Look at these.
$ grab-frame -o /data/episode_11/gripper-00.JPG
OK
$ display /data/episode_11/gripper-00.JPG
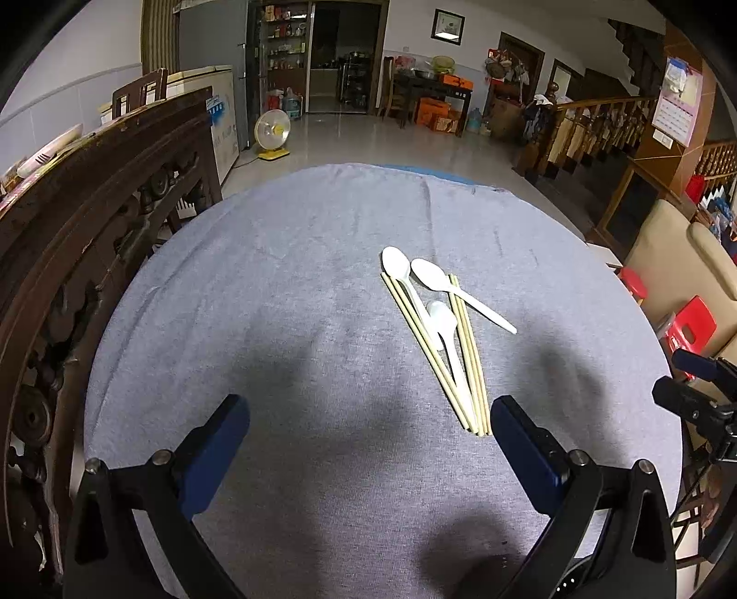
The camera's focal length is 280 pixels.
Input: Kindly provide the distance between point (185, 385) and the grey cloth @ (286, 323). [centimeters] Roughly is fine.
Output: roughly 11 cm
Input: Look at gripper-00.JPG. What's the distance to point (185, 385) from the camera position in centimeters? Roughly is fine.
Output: Close to 21 cm.
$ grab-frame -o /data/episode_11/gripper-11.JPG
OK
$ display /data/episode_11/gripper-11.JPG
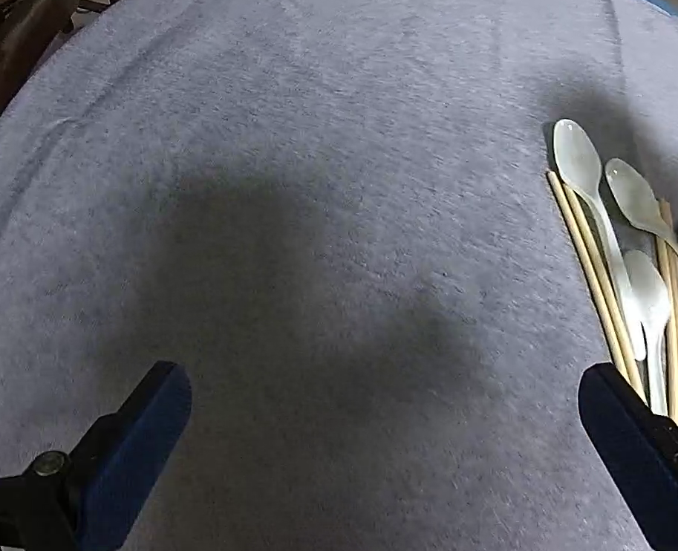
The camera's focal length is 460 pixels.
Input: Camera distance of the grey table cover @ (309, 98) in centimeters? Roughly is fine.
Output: Somewhere near 23 cm.
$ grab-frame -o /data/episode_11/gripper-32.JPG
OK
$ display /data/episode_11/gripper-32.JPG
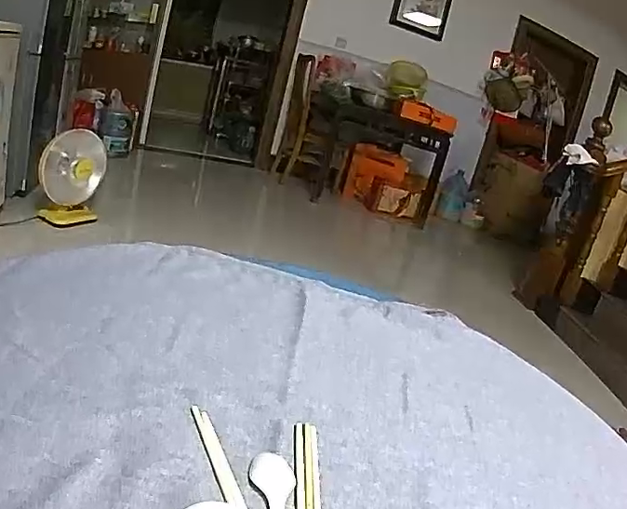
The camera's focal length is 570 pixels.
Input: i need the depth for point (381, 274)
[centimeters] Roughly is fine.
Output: Roughly 293 cm.
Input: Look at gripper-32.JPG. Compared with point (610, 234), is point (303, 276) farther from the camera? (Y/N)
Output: N
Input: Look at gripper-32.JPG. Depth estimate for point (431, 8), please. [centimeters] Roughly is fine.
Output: Around 441 cm.
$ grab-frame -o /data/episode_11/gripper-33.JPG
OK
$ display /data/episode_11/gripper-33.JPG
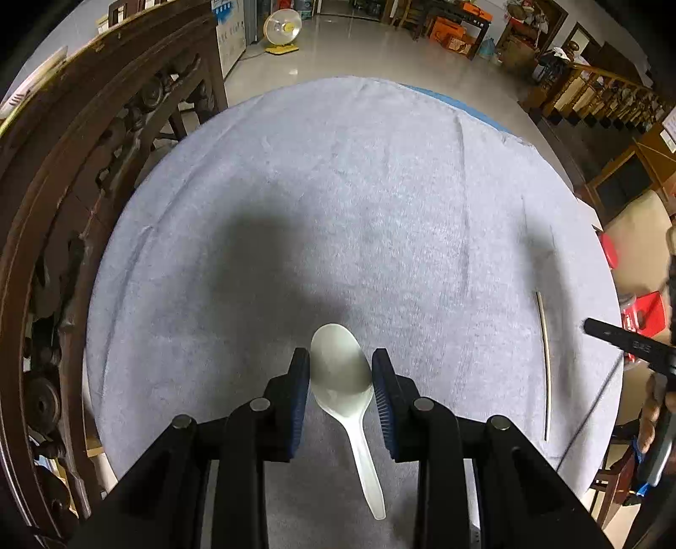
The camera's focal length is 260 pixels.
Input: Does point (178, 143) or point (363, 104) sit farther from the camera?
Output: That would be point (363, 104).
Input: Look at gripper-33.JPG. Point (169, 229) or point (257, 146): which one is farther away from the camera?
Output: Point (257, 146) is further away.
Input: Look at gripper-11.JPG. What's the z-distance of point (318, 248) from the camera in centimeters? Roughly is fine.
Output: Its depth is about 20 cm.
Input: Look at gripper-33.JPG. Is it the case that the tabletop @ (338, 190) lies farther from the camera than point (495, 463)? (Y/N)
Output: Y
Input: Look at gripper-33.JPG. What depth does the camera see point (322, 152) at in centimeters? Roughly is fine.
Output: Somewhere near 28 cm.
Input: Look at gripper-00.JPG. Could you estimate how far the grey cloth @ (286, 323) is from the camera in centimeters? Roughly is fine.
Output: Estimated at 26 cm.
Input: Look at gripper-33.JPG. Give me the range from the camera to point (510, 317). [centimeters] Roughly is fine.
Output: That's 25 cm.
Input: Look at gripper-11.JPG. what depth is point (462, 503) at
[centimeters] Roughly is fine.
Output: Looks like 16 cm.
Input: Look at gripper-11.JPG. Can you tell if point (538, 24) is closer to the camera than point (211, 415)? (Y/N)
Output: N
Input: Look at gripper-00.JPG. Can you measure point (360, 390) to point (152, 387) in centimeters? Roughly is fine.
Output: Somewhere around 19 cm.
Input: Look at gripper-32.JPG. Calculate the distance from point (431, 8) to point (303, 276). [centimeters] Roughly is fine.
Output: About 435 cm.
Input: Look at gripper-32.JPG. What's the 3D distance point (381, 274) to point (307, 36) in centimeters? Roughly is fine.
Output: It comes to 236 cm.
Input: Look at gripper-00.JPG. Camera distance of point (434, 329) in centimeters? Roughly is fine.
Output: That's 27 cm.
